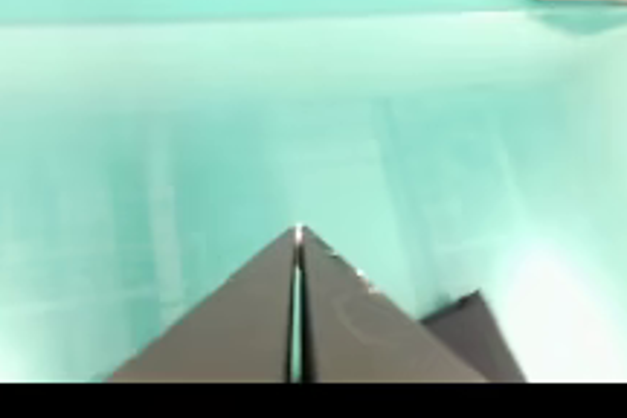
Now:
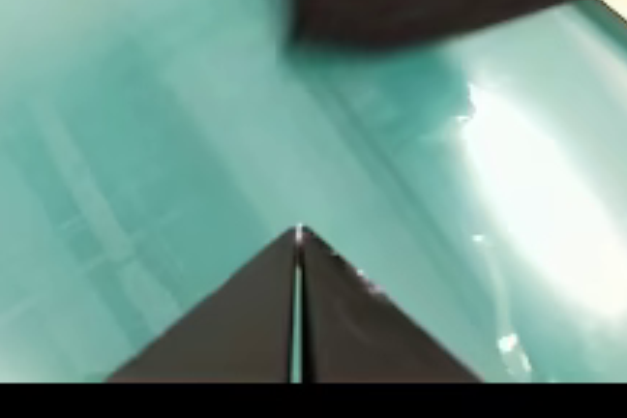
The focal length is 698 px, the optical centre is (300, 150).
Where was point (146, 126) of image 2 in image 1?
[404, 230]
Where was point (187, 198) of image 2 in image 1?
[421, 309]
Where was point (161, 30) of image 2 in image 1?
[438, 151]
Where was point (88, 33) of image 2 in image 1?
[379, 131]
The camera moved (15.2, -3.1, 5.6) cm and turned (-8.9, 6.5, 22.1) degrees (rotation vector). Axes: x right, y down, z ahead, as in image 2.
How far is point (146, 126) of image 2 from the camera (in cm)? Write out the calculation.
In image 1: (404, 230)
Lens distortion: small
Corrected for the turn = (404, 230) rotated by (8.9, -6.5, -22.1) degrees = (327, 94)
Parallax in x = 327 - 146 = 181 px
Pixels from centre = 327 - 300 = 27 px
Depth = (focal length * move right - pixels from centre * move ahead) / parallax = (698 * 15.2 - 27 * 5.6) / 181 = (10609.6 - 151.2) / 181 = 10458.4 / 181 = 57.8 cm
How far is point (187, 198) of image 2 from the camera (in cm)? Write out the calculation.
In image 1: (421, 309)
Lens distortion: small
Corrected for the turn = (421, 309) rotated by (8.9, -6.5, -22.1) degrees = (370, 159)
Parallax in x = 370 - 187 = 183 px
Pixels from centre = 370 - 300 = 70 px
Depth = (focal length * move right - pixels from centre * move ahead) / parallax = (698 * 15.2 - 70 * 5.6) / 183 = (10609.6 - 392) / 183 = 10217.6 / 183 = 55.8 cm
